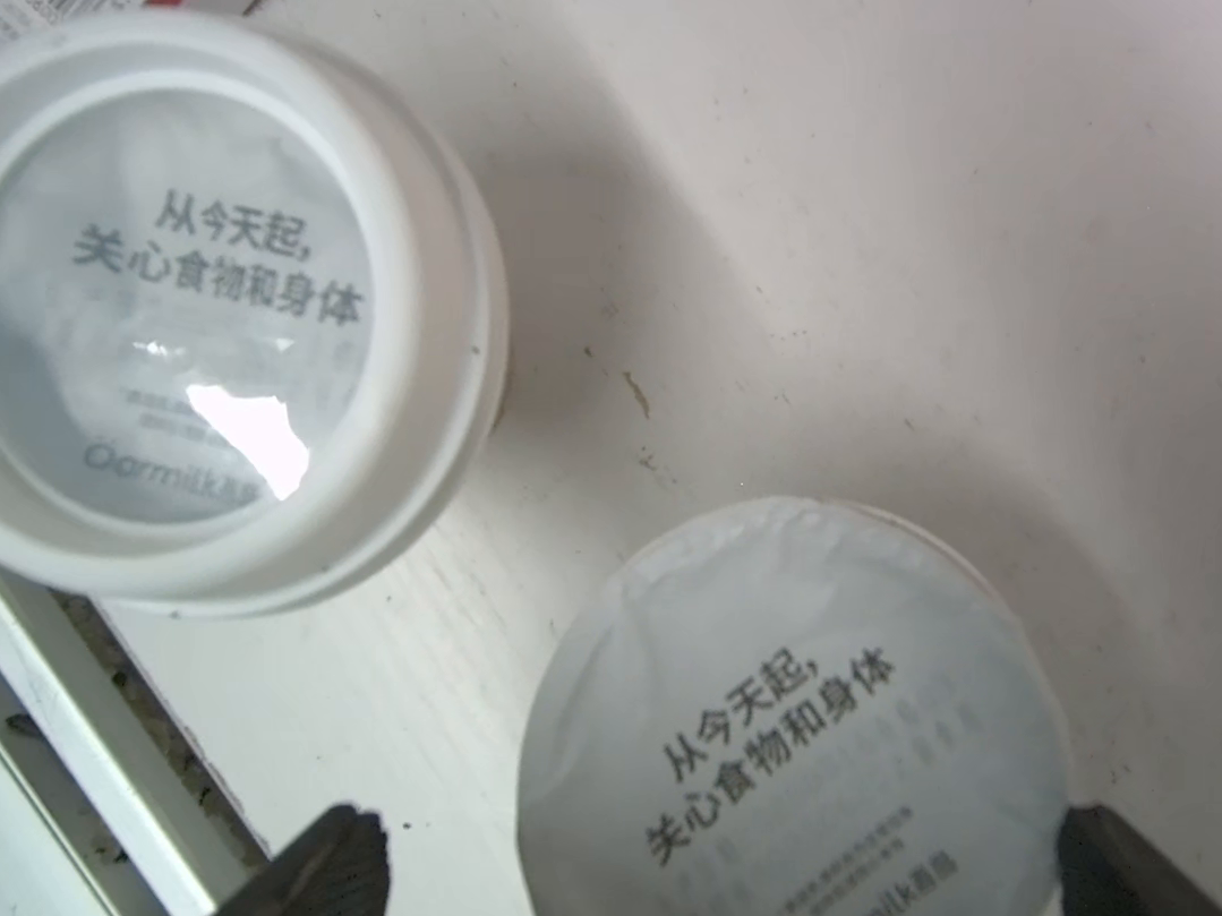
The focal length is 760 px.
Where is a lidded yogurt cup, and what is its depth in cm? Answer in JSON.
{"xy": [173, 302], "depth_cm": 9.9}
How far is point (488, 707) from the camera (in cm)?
16.3
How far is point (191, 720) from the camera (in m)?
0.161
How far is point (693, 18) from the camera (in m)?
0.168
